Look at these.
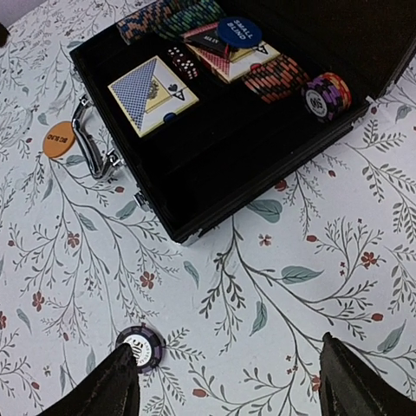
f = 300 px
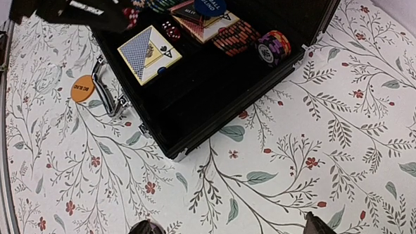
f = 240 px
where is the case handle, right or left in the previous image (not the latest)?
left
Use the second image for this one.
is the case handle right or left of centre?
left
